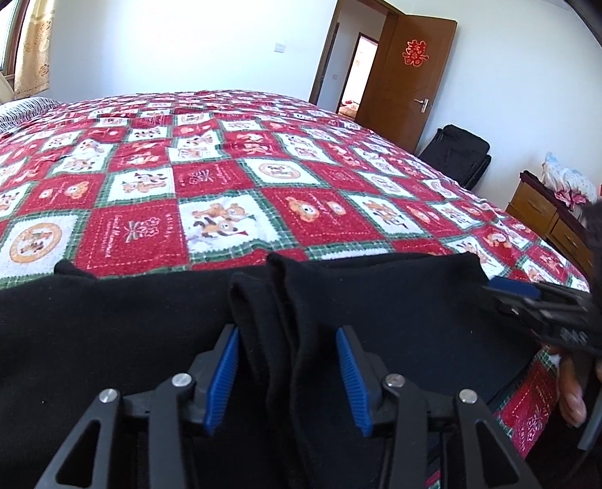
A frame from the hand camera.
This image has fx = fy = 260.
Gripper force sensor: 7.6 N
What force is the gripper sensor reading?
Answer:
7.6 N
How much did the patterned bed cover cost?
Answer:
Can't tell from the photo
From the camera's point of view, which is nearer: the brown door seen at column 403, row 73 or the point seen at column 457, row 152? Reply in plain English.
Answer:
Comparing the brown door seen at column 403, row 73 and the point seen at column 457, row 152, the smaller distance from the camera belongs to the point seen at column 457, row 152.
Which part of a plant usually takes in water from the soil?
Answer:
The roots
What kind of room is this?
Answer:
A bedroom
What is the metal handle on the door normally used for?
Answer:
Opening and closing the door
